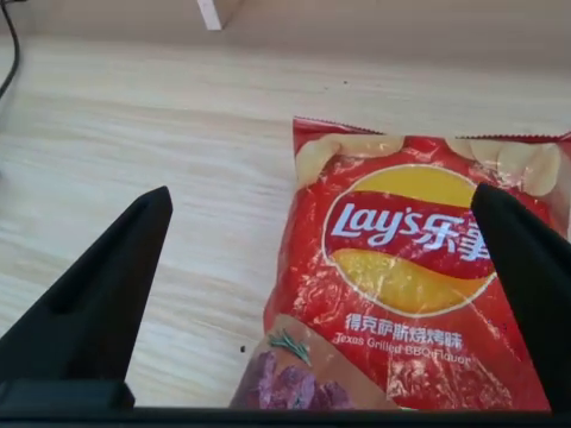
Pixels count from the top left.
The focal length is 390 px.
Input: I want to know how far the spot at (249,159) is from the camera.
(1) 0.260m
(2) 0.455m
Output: (1)
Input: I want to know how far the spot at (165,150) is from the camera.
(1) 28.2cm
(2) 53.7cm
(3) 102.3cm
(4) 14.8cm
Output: (1)
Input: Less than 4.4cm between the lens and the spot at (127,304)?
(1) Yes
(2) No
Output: (2)
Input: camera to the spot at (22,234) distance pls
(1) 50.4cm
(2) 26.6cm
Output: (2)
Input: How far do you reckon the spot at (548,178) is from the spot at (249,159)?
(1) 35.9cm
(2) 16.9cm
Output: (2)
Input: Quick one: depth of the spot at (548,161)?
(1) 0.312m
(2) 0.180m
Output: (2)
